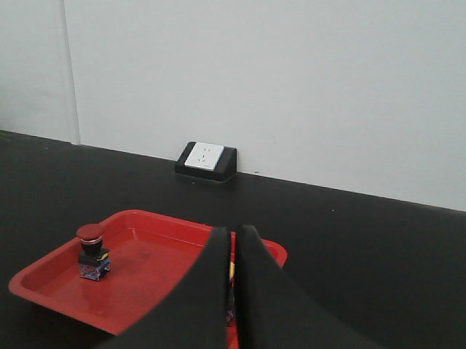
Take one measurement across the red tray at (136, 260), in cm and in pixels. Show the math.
Physical span ~ 26.5 cm
Edges: (55, 311), (197, 223)
Span in pixels = sqrt((197 - 55)**2 + (311 - 223)**2) = 167 px
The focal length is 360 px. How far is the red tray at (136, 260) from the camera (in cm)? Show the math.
Distance = focal length * physical span / span in pixels = 360 * 26.5 / 167 = 57.1 cm
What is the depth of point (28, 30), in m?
1.145
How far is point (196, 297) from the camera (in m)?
0.076
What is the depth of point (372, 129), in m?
0.827
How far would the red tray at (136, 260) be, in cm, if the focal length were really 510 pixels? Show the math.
Distance = focal length * physical span / span in pixels = 510 * 26.5 / 167 = 80.9 cm
